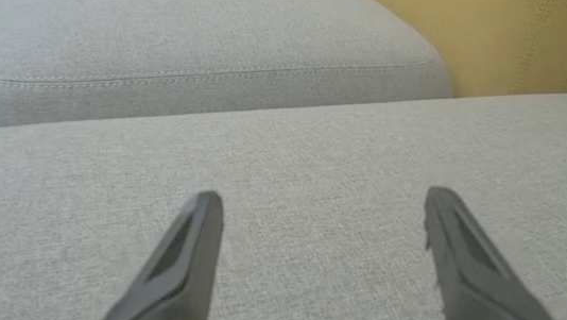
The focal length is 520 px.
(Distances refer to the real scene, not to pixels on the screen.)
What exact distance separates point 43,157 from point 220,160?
0.330ft

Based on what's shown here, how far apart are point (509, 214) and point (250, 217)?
0.14m

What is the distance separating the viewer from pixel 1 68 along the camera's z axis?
1.616 feet

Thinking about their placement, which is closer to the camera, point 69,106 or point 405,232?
point 405,232

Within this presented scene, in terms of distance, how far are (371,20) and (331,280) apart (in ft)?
1.69

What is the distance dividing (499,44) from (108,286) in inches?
22.94

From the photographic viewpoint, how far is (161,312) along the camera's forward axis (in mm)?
78

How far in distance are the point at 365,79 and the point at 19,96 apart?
35.2 centimetres

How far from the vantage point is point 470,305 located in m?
0.08

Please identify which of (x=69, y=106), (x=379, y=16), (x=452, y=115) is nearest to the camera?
(x=452, y=115)

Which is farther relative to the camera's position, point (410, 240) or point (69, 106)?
point (69, 106)

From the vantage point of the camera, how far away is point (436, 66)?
65.3 centimetres

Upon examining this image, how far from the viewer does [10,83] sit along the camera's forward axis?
485 millimetres

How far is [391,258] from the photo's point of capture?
241 mm

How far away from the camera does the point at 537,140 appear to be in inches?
14.38

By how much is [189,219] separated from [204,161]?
0.21 m

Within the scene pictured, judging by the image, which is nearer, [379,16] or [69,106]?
[69,106]

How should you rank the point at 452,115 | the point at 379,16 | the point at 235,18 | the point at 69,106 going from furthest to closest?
the point at 379,16 → the point at 235,18 → the point at 69,106 → the point at 452,115

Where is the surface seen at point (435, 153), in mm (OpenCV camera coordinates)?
(101, -4, 334)

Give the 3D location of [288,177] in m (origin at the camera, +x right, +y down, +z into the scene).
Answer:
(0.004, 0.010, 0.299)

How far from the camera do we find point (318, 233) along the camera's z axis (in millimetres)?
255

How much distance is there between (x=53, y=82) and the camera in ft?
1.60

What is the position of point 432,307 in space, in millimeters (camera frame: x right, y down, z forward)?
(64, 64, 218)
